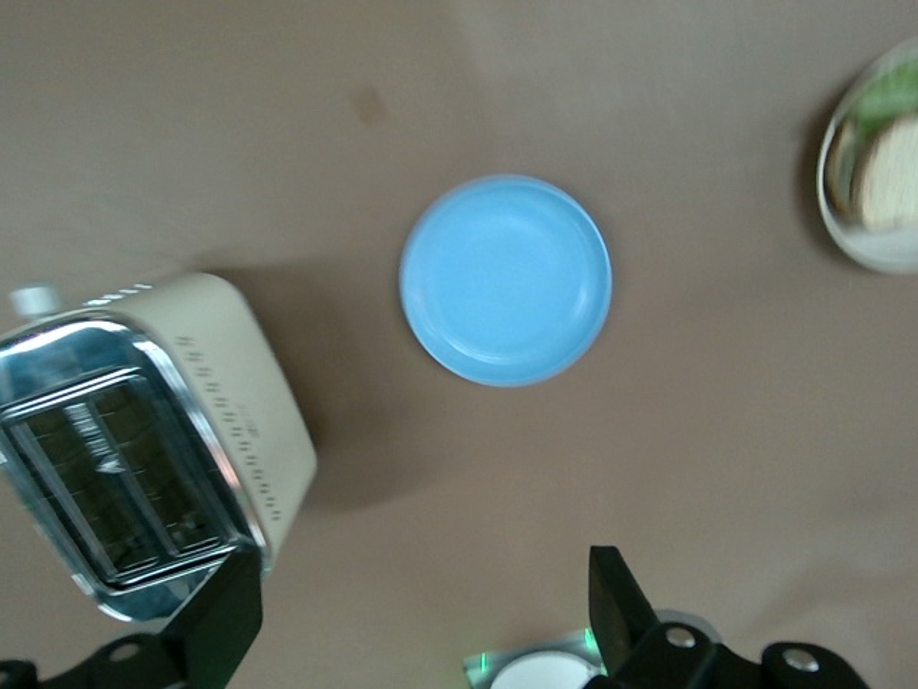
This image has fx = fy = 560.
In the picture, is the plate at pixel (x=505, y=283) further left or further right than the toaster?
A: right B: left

A

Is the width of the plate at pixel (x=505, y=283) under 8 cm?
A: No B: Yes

A

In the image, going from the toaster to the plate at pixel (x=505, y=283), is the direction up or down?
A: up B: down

A

